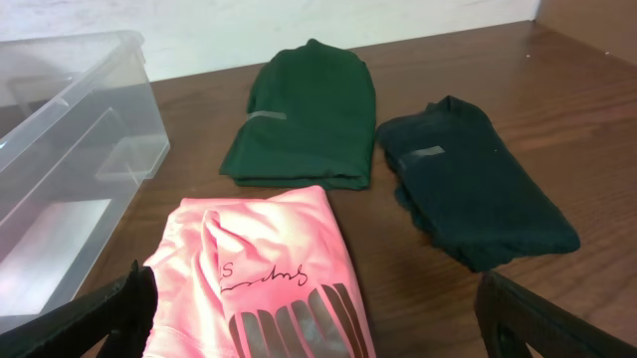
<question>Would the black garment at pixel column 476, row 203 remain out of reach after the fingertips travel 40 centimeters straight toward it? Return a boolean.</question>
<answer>False</answer>
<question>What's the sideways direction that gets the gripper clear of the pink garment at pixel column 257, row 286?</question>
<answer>right</answer>
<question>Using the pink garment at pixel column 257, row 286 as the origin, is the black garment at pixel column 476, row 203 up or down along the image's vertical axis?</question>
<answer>up</answer>
